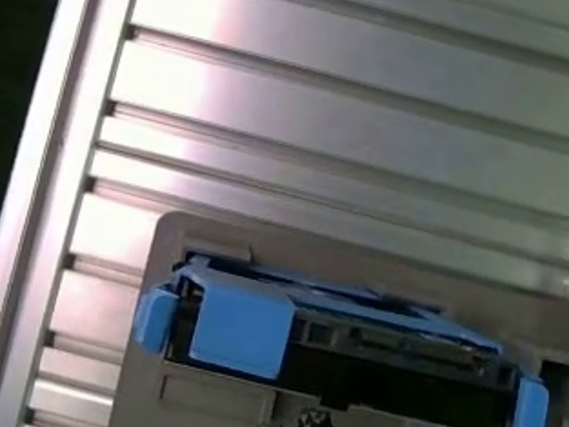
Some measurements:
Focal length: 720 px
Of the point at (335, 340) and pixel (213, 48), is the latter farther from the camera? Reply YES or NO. YES
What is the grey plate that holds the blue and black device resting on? The grey plate is on a ridged, silvery metal surface.
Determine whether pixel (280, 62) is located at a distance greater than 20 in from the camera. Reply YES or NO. NO
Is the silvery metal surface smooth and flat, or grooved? Grooved
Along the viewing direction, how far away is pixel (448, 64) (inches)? about 14.4 in
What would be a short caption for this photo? Blue and black device on ridged metal
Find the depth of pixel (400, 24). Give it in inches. about 14.4 in
